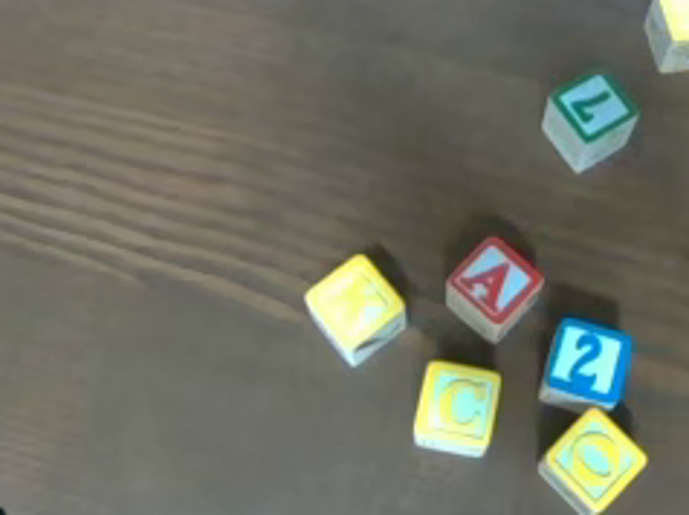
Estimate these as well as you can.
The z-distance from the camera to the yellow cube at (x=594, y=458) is 36.2 cm.
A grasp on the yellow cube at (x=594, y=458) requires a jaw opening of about 3.2 cm.
